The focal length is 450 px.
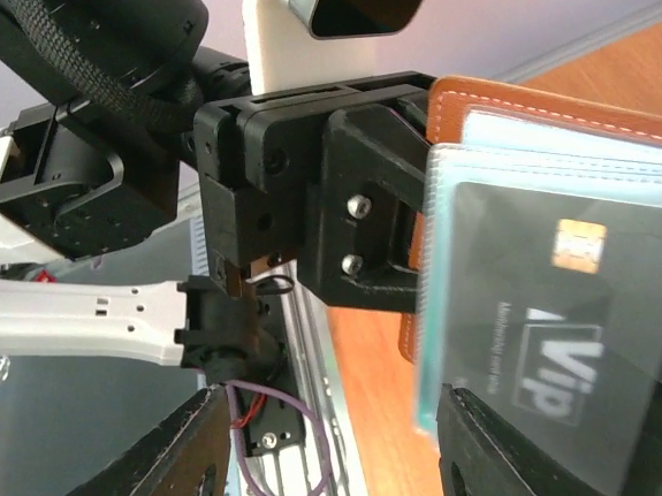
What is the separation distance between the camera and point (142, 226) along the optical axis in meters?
0.22

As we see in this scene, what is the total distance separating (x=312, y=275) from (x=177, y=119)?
85 millimetres

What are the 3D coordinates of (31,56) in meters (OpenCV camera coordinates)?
(-0.111, -0.071, 0.166)

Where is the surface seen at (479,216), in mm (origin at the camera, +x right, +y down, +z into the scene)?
(34, -7, 104)

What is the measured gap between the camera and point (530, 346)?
110 mm

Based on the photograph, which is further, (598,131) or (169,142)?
(169,142)

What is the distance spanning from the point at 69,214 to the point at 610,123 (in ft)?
0.70

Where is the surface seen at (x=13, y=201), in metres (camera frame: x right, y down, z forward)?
(-0.145, -0.021, 0.205)

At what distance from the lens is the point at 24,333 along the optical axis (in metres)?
0.33

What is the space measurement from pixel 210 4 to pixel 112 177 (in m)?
0.38

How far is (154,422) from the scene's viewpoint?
528 mm

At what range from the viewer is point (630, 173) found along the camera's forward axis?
8.6 cm

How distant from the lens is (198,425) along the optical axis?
8.0 cm

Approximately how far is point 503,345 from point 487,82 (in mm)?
65

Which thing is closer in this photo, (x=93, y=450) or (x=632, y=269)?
(x=632, y=269)

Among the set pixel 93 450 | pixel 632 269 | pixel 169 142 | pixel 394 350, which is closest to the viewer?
pixel 632 269

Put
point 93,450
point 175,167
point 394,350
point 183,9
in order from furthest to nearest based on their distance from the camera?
1. point 93,450
2. point 394,350
3. point 175,167
4. point 183,9

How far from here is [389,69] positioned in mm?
609

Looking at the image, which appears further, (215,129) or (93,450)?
(93,450)

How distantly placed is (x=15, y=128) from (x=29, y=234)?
56 millimetres

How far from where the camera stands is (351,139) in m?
0.12

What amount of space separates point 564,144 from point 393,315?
40.5 cm

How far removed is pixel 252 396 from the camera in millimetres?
475
